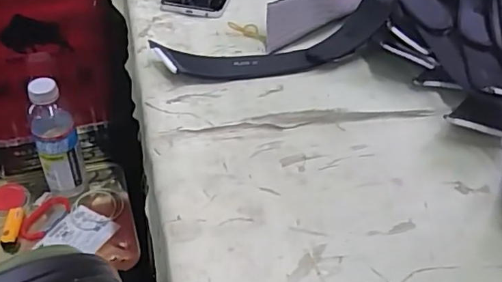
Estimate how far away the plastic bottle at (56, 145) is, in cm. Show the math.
Endpoints: (38, 78), (72, 198)
Physical span: about 19.1 cm
Span in pixels = sqrt((72 - 38)^2 + (198 - 78)^2) = 125 px
Focal length: about 530 px
Distance from the camera = focal length * physical span / span in pixels = 530 * 19.1 / 125 = 81.0 cm
